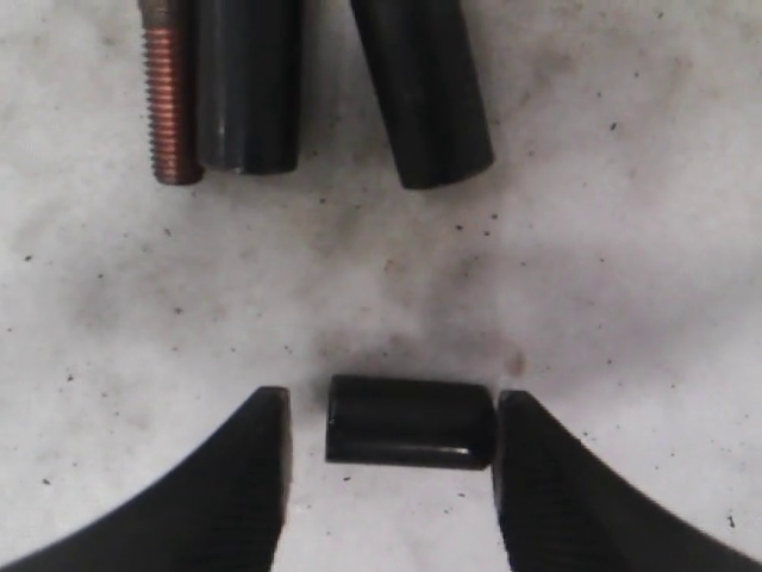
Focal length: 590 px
1. The short black sleeve @ (411,421) width?
The span of the short black sleeve @ (411,421) from edge to edge is 1.8 centimeters.
2. Please estimate the real-world length of the short black sleeve @ (411,421), taking its longest visible dimension.
The length of the short black sleeve @ (411,421) is about 3.5 centimeters.
